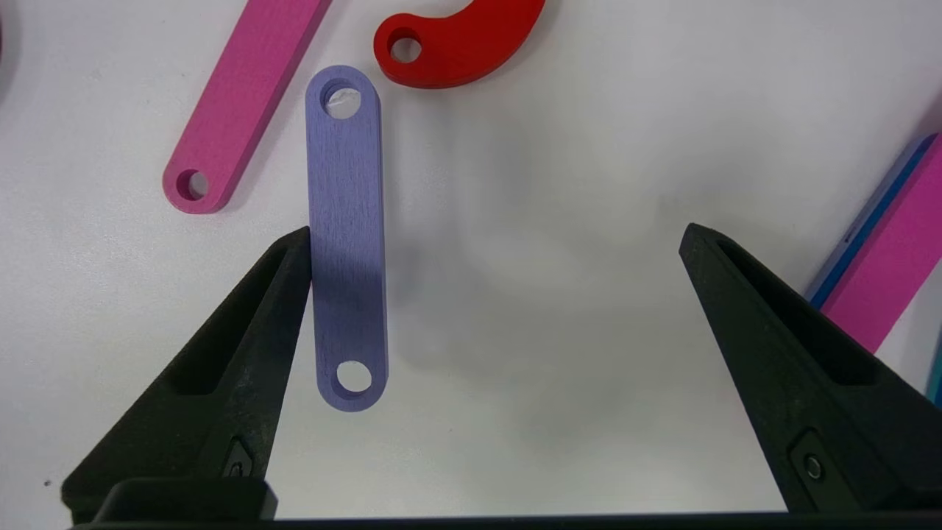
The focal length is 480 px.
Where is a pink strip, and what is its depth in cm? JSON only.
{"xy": [246, 104], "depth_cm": 13.6}
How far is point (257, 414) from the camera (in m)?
0.083
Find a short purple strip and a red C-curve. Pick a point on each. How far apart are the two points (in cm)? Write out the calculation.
Short purple strip: pixel (346, 235), depth ≈ 12.0 cm
Red C-curve: pixel (460, 44), depth ≈ 13.7 cm
Difference across the image ≈ 6.3 cm
Depth difference = 13.7 − 12.0 = 1.7 cm
Total distance = √(difference across the image² + depth difference²) = √(6.3² + 1.7²) = 6.5 cm
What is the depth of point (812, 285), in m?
0.150
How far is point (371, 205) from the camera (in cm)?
11.9
